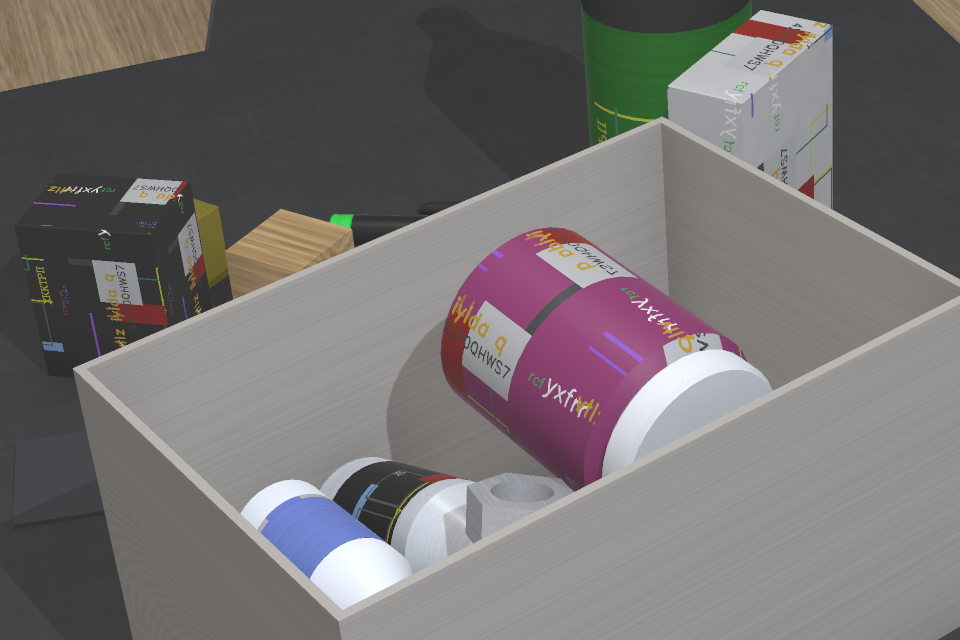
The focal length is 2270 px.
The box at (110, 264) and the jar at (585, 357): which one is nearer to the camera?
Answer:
the jar
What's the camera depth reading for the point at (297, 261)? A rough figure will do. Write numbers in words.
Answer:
one hundred nineteen centimetres
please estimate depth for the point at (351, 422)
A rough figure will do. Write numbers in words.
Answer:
one hundred centimetres
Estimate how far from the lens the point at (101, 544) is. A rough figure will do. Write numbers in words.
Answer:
one hundred eight centimetres
